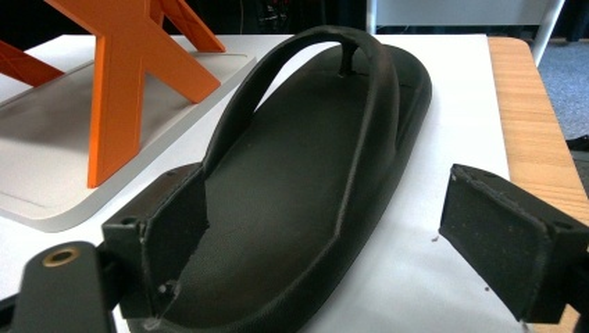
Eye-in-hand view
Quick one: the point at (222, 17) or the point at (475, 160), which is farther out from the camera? the point at (222, 17)
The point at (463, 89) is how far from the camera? 25.3 centimeters
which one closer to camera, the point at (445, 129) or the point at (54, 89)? the point at (445, 129)
